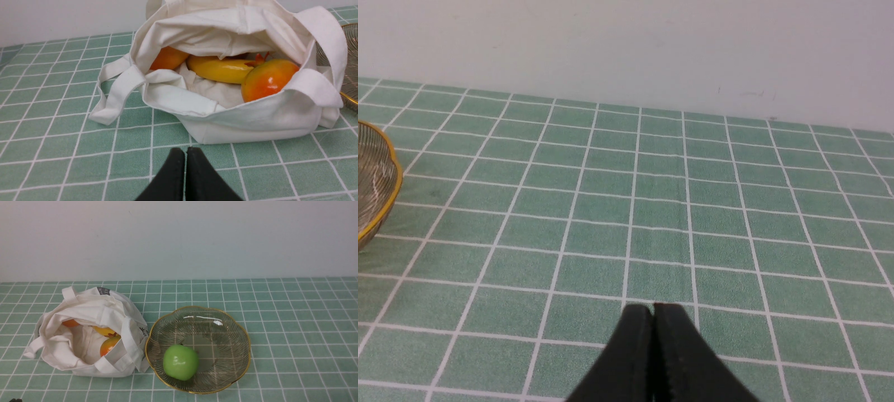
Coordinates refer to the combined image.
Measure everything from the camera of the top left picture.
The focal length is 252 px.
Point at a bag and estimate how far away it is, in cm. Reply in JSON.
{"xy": [251, 122], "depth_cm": 26.0}
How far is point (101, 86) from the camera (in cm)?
42.4
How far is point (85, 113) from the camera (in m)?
0.38
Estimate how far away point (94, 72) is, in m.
0.46
